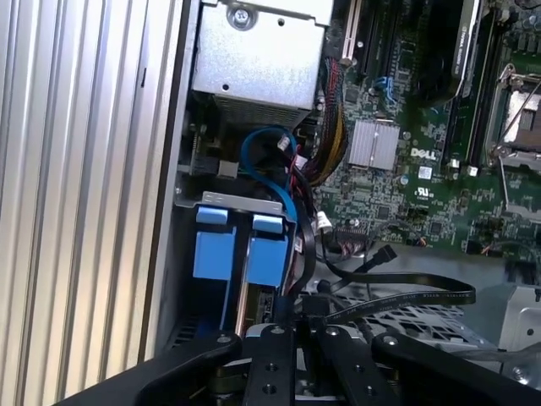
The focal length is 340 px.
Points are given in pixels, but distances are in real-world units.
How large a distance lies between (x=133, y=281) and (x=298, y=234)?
201 millimetres

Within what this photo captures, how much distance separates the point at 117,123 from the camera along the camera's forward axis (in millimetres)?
325

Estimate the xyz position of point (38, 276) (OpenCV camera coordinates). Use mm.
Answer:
(-232, 69, 330)

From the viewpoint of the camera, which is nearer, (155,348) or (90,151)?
(155,348)

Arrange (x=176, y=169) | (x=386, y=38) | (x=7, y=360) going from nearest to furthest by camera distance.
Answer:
1. (x=176, y=169)
2. (x=386, y=38)
3. (x=7, y=360)

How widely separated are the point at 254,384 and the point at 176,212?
4.57 inches

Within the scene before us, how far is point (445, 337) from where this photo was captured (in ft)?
0.897

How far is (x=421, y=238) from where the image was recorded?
323 millimetres

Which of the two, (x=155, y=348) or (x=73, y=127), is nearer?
(x=155, y=348)

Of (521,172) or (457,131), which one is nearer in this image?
(457,131)

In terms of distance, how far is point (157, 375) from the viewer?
0.087 m

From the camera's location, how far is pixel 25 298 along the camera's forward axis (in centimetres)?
33.1

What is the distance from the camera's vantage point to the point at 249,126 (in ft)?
0.810

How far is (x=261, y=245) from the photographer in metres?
0.187

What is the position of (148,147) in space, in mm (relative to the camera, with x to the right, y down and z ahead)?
(-122, -59, 330)

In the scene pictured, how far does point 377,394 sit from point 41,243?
14.00 inches

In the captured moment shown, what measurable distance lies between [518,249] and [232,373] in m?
0.364

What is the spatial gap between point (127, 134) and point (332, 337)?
293mm

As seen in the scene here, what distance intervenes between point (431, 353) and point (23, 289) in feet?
1.238

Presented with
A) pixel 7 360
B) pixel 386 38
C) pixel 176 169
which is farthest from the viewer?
pixel 7 360

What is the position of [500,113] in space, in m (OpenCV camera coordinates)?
(0.228, -0.092, 0.329)

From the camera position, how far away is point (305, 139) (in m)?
0.309

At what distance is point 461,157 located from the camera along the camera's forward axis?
0.996 feet
